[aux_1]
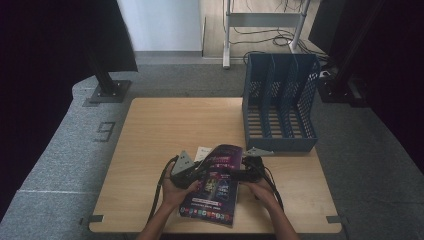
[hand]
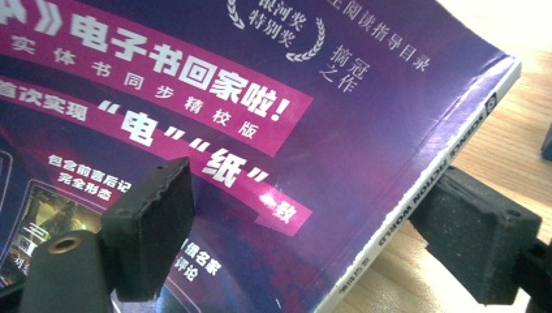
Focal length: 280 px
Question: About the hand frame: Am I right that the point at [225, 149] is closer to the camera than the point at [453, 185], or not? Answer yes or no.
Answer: no

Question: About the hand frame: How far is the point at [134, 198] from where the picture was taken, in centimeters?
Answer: 6

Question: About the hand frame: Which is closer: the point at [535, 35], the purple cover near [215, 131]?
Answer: purple cover near [215, 131]

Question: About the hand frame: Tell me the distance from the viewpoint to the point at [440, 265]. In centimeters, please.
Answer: 12

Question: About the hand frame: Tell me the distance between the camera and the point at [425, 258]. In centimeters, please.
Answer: 12

